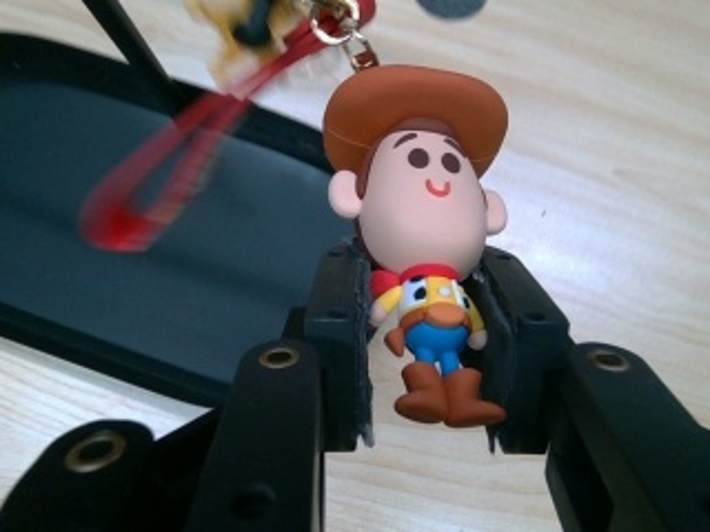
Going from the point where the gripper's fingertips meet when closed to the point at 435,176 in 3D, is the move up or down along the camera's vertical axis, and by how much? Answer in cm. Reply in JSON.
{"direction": "up", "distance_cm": 2.6}

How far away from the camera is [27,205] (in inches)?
10.97

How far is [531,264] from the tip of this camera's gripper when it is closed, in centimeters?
18.1

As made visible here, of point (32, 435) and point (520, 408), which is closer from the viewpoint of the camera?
point (520, 408)

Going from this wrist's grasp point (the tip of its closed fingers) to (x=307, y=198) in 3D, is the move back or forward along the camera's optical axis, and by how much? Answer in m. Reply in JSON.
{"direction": "forward", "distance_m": 0.164}

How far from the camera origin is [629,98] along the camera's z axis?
0.287 meters

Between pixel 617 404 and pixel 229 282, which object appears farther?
pixel 229 282

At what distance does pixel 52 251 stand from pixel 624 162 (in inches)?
13.15

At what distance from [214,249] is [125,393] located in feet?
0.295

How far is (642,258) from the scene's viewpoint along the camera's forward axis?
269mm

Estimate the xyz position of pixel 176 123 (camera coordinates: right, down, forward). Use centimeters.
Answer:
(-10.2, -8.2, 28.0)

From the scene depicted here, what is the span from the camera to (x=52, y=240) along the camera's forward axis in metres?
0.275

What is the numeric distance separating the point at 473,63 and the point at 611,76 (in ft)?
0.282

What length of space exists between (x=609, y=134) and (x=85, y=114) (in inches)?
12.26

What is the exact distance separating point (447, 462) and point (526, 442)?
0.607 ft

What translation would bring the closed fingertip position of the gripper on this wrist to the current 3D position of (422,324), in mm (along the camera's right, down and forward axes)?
(-1, 2, -25)

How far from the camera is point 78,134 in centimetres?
28.5

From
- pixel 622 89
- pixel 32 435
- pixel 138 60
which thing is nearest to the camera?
pixel 138 60

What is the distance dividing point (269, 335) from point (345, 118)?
175mm

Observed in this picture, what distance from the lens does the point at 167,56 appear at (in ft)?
0.975

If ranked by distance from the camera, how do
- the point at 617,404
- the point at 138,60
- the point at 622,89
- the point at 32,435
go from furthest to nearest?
the point at 622,89 → the point at 32,435 → the point at 138,60 → the point at 617,404

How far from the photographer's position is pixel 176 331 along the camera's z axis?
0.265m

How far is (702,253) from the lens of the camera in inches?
10.59

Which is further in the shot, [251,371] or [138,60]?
[138,60]

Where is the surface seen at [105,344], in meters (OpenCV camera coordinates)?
(-0.134, 0.043, 0.264)

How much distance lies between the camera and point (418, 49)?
0.971 feet

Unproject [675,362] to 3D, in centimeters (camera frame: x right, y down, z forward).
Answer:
(17.8, 5.4, 25.8)
